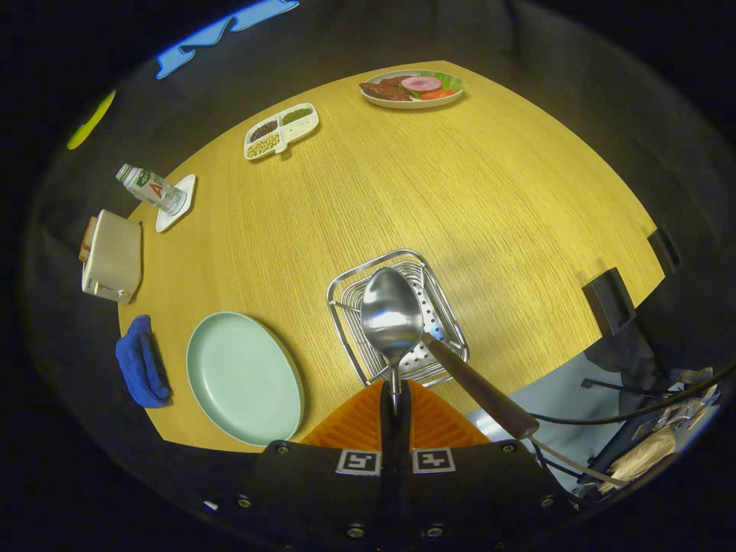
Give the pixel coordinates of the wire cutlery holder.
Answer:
(353, 322)

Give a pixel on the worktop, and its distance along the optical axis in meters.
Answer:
(437, 192), 0.281 meters

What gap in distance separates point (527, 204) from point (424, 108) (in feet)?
0.928

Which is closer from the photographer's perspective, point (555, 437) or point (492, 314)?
point (492, 314)

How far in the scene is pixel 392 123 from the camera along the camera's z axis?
0.340 meters

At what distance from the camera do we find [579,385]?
0.765m

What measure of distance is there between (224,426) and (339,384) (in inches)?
8.23

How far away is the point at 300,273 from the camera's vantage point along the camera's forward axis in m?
0.292

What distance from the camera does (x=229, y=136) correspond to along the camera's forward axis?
1.538 ft

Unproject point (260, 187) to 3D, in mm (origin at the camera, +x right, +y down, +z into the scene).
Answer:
(-188, -171, 366)

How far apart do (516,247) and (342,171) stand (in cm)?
26.2

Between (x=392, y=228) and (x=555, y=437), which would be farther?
(x=555, y=437)

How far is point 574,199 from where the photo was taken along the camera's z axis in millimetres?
229

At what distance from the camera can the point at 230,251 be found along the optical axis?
1.103 feet

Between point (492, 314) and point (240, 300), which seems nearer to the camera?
point (492, 314)

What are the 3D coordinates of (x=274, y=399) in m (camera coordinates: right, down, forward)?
(-0.120, 0.170, 0.251)

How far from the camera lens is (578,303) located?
0.638 ft

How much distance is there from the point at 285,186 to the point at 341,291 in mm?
221

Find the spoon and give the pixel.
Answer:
(392, 316)

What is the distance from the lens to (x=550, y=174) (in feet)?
0.814
